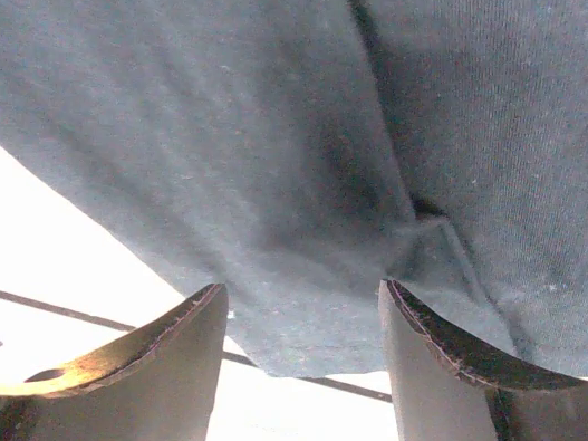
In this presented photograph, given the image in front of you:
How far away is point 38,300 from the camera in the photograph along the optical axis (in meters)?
0.288

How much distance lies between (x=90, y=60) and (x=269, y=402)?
0.771ft

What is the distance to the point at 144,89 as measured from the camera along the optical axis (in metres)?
0.130

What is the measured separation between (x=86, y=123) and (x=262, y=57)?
0.069 meters

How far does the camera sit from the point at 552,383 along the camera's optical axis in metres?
0.061

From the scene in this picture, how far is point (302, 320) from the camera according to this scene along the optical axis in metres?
0.193

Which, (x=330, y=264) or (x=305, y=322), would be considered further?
(x=305, y=322)

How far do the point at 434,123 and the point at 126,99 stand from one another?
8.9 cm

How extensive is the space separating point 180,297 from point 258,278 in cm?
6.6

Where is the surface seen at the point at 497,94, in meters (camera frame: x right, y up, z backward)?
(0.046, 0.029, -0.099)

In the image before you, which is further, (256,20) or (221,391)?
(221,391)

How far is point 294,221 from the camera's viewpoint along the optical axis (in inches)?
6.00

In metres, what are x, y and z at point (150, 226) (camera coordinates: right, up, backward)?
(-0.054, -0.002, -0.170)

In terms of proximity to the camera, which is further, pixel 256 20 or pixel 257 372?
pixel 257 372

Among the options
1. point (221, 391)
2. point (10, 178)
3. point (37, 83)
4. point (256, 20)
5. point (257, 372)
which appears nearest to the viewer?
point (256, 20)

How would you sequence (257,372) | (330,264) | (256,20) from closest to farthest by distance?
1. (256,20)
2. (330,264)
3. (257,372)

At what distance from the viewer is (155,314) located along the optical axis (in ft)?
0.822

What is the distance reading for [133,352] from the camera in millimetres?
88

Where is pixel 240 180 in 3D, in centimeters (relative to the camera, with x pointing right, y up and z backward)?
(-1.7, 1.3, -14.4)

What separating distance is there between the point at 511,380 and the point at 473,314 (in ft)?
0.336

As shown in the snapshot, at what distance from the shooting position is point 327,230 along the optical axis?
0.498ft

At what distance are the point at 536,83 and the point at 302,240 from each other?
8.9 cm

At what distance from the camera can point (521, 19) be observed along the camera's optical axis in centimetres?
8.6
